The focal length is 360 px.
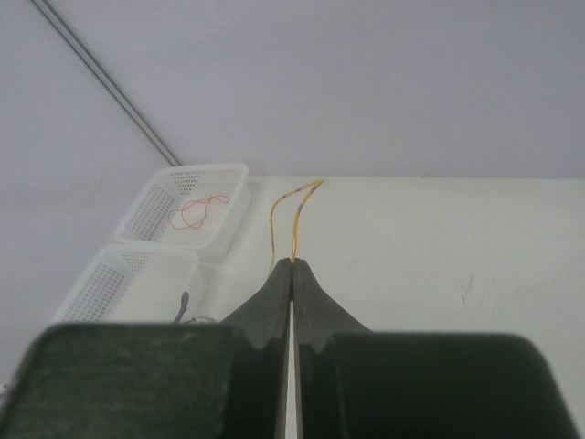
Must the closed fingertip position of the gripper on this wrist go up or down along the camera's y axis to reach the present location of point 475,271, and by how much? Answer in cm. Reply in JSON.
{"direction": "down", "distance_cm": 6.8}

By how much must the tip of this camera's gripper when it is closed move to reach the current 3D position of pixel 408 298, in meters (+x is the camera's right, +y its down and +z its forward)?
(0.214, 0.120, 0.510)

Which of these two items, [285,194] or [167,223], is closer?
[285,194]

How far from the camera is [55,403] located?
0.029 m

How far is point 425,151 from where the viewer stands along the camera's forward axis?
2.484ft

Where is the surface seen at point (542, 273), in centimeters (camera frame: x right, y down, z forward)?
(42.5, 8.3, 60.3)

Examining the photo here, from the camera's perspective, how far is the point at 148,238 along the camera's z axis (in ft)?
3.369

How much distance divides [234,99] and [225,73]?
68mm

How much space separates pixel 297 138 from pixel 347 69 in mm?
234

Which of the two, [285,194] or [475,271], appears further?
[285,194]

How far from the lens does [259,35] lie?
26.44 inches

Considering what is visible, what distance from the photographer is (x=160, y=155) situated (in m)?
1.103

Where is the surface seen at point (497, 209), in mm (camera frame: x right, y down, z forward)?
(406, -29, 704)

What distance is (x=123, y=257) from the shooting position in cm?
94.4

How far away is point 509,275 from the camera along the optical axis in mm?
620

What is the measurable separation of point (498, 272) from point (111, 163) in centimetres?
95.8

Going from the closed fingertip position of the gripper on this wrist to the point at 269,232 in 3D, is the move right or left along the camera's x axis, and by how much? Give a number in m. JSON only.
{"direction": "left", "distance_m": 0.059}

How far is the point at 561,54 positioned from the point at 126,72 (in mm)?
901

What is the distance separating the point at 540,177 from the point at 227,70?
68.6cm

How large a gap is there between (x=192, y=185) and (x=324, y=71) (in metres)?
0.565

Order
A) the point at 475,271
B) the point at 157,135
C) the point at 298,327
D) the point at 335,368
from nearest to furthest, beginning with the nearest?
the point at 335,368, the point at 298,327, the point at 475,271, the point at 157,135

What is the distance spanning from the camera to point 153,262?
0.904 meters

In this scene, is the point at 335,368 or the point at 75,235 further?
the point at 75,235

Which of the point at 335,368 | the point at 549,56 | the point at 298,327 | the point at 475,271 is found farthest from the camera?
the point at 475,271

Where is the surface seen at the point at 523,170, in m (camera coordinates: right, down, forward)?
(0.461, -0.108, 0.709)

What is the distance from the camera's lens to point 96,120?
3.015 feet

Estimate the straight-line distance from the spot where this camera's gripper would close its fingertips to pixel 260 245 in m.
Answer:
0.729
